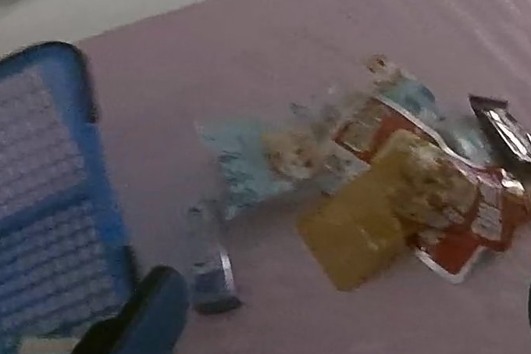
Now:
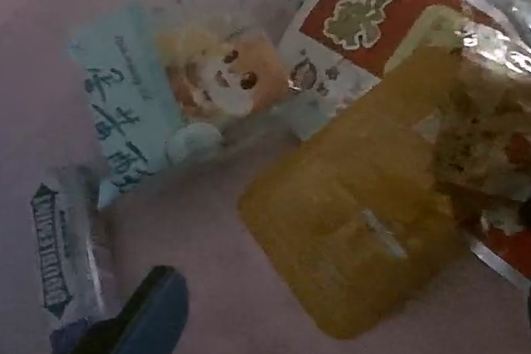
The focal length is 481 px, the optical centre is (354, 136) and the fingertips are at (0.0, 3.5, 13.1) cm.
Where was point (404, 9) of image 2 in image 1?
[385, 131]
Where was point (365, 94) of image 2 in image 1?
[363, 173]
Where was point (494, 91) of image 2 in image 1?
[422, 172]
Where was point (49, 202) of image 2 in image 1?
[198, 216]
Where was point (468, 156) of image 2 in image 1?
[409, 202]
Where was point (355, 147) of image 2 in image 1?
[355, 197]
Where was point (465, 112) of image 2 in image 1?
[408, 182]
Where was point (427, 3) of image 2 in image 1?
[396, 128]
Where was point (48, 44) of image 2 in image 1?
[183, 132]
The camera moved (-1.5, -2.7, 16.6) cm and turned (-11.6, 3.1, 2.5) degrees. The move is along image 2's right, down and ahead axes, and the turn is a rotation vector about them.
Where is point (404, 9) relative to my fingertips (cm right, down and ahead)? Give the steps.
Same point in image 1: (385, 131)
Lens distortion: small
With the camera's turn undone = (385, 131) rotated by (11.6, -3.1, -2.5) degrees = (357, 31)
Parallax in x = 357 - 404 = -47 px
Pixels from centre = 357 - 354 = 3 px
Depth = (focal length · move right - pixels from centre · move ahead) / parallax = (481 · (-1.5) - 3 · 16.6) / (-47) = (-721.5 - 49.8) / (-47) = -771.3 / (-47) = 16.4 cm
Right of the camera ≈ 1.8 cm
Down from the camera ≈ -4.5 cm
From the fingertips = (right, down, depth) - fingertips = (1.8, -4.5, 16.4) - (0.0, 3.5, 13.1) = (1.8, -8.0, 3.3) cm
Between the fingers? no
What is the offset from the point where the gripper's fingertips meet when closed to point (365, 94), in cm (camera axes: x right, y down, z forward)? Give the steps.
Same point in image 1: (363, 173)
Lens distortion: small
With the camera's turn undone = (363, 173) rotated by (11.6, -3.1, -2.5) degrees = (336, 75)
Parallax in x = 336 - 365 = -29 px
Pixels from centre = 336 - 354 = -18 px
Depth = (focal length · move right - pixels from centre · move ahead) / parallax = (481 · (-1.5) - (-18) · 16.6) / (-29) = (-721.5 - (-298.8)) / (-29) = -422.7 / (-29) = 14.6 cm
Right of the camera = (x - centre x) · depth / focal length = (365 - 354) · 14.6 / 481 = 0.3 cm
Down from the camera = (y - centre y) · depth / focal length = (94 - 136) · 14.6 / 481 = -1.3 cm
From the fingertips = (right, down, depth) - fingertips = (0.3, -1.3, 14.6) - (0.0, 3.5, 13.1) = (0.3, -4.8, 1.5) cm
Between the fingers? no
